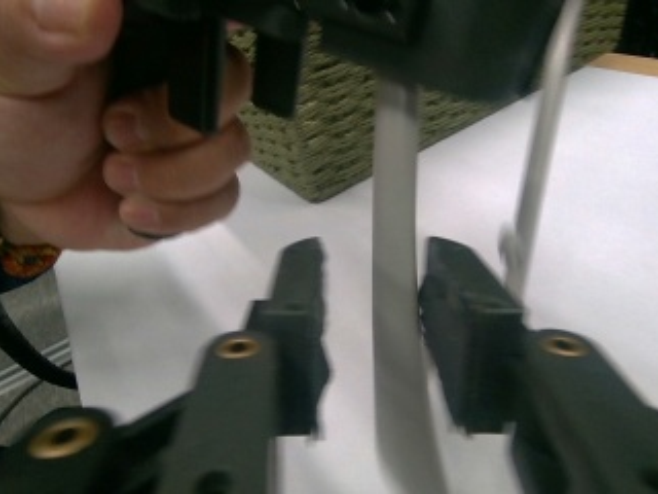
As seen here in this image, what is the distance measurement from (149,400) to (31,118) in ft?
0.432

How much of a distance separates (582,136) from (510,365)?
308 mm

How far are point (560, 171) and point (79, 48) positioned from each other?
28.3 centimetres

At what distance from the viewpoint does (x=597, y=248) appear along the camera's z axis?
234 millimetres

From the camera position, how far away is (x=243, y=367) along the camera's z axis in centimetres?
6.7

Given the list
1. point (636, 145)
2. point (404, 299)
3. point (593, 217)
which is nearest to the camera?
point (404, 299)

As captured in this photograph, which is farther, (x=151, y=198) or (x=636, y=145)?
(x=636, y=145)

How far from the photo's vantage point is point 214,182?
0.484ft

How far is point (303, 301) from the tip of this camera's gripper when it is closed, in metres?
0.035

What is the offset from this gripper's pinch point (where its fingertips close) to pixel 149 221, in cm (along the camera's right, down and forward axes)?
(-7.1, -1.7, 3.9)

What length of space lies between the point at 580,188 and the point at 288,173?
19.3 centimetres

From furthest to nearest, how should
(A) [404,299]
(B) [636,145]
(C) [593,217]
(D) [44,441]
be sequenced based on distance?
1. (B) [636,145]
2. (C) [593,217]
3. (A) [404,299]
4. (D) [44,441]

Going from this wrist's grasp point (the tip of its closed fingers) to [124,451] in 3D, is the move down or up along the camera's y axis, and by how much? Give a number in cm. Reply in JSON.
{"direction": "down", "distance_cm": 1.9}

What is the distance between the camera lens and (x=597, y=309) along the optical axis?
203mm

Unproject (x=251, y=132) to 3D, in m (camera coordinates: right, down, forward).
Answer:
(-0.060, -0.089, 0.349)

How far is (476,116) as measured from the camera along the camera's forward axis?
0.362m

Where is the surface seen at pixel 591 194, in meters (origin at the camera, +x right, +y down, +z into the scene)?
(0.160, -0.032, 0.269)

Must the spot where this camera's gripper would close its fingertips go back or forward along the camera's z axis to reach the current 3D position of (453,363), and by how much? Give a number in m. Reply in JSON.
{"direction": "back", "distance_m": 0.029}

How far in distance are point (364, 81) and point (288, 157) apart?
72 millimetres

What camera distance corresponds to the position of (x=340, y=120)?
11.62 inches

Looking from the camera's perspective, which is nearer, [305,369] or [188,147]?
[305,369]

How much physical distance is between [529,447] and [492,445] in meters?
0.106

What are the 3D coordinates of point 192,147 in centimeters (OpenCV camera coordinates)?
(-4.3, -3.2, 14.1)

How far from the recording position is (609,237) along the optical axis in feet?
0.780

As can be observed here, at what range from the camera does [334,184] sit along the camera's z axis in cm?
31.1

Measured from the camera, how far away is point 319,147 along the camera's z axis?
0.295 meters

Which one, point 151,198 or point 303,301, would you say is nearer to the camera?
point 303,301
